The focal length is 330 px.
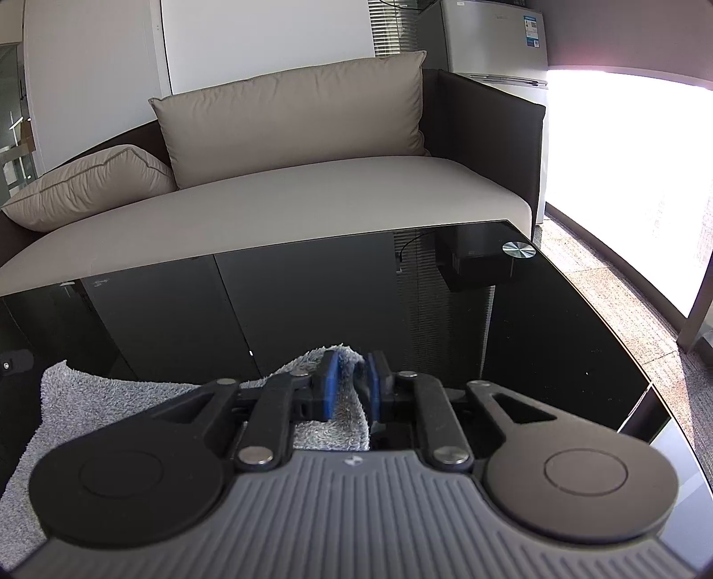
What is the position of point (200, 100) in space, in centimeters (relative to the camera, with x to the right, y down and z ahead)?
(-53.1, -62.8, 93.1)

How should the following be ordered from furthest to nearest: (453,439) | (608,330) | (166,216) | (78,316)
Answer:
(166,216), (78,316), (608,330), (453,439)

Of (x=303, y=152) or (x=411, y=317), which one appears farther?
(x=303, y=152)

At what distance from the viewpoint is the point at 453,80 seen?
0.863 m

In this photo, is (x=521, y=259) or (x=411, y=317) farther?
(x=521, y=259)

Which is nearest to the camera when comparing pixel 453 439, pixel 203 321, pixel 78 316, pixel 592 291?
pixel 453 439

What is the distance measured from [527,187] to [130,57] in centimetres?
168.0

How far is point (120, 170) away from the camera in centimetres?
89.1

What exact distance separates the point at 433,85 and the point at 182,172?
95.5 centimetres

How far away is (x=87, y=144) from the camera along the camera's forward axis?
1.170 m

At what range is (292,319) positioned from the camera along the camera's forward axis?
277 millimetres

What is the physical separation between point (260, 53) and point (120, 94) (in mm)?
715

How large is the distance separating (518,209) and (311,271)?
457mm

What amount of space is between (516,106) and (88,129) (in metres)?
1.822

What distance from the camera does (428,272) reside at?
315mm

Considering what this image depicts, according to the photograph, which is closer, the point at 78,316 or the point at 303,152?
the point at 78,316

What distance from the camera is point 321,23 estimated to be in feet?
3.411

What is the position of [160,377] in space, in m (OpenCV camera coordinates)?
(-0.158, 0.078, 0.229)

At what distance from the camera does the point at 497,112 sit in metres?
0.650

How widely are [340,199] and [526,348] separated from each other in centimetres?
51.1

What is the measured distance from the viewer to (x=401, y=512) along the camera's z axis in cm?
4.3

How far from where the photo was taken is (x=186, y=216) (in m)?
0.711

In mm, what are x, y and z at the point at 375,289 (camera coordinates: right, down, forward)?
(19, 6, 301)
